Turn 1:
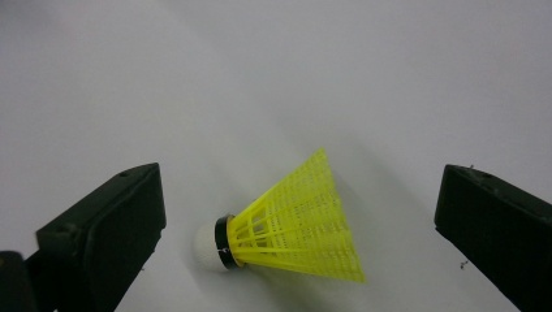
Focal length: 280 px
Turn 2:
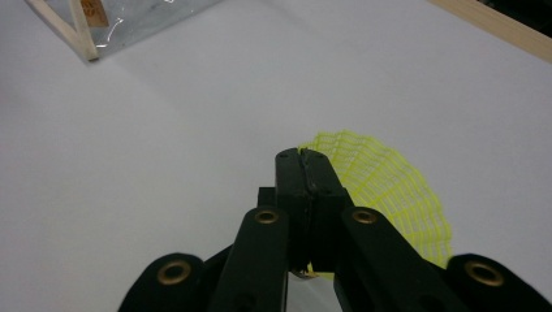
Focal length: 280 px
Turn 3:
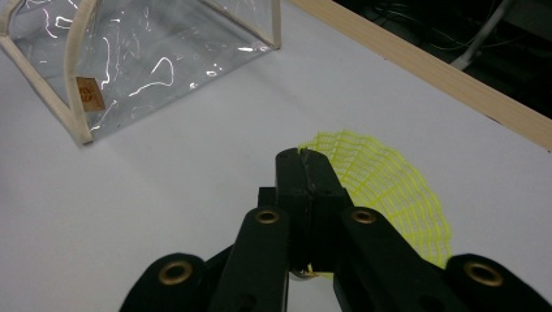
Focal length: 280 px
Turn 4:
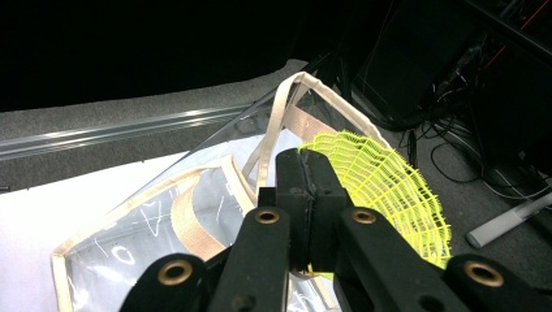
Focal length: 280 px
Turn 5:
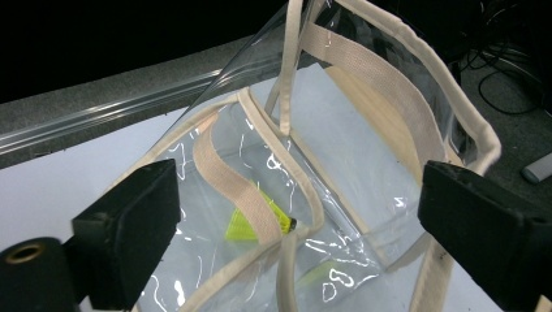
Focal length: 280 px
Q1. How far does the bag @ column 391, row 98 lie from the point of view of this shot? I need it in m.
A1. 0.227

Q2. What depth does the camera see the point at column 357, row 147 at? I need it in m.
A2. 0.372

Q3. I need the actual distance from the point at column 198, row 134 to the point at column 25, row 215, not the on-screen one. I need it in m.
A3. 0.219

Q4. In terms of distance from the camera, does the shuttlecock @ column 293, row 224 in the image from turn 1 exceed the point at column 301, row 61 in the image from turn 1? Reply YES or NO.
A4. NO

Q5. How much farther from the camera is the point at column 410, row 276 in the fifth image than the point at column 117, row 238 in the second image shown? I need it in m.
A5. 0.107

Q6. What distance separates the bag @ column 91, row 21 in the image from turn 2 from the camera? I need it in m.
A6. 0.251

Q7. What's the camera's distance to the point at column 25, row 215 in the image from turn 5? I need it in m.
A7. 0.304

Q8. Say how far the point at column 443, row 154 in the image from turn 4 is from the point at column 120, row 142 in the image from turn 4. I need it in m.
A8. 1.596

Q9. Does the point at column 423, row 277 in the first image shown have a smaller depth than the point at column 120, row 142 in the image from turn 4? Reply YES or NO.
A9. YES

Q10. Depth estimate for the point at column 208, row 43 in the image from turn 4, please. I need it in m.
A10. 1.177

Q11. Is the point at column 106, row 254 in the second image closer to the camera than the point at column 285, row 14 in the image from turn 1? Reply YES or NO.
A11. YES

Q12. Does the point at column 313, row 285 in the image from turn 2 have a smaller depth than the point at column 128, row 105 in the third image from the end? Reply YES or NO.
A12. YES

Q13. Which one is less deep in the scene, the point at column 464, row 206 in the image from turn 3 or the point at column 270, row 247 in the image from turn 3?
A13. point at column 270, row 247 in the image from turn 3

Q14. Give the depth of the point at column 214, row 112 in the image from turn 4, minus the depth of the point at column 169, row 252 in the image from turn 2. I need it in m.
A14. 1.149

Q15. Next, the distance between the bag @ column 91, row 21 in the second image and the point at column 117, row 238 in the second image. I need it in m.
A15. 0.197

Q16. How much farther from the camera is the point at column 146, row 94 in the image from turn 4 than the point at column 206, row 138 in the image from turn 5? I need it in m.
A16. 1.003

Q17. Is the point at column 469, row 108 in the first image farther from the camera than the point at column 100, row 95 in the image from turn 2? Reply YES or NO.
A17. NO

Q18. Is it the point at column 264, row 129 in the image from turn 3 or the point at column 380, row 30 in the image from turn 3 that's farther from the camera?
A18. point at column 380, row 30 in the image from turn 3

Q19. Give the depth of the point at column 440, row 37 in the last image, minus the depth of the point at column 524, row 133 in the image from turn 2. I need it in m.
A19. 1.092

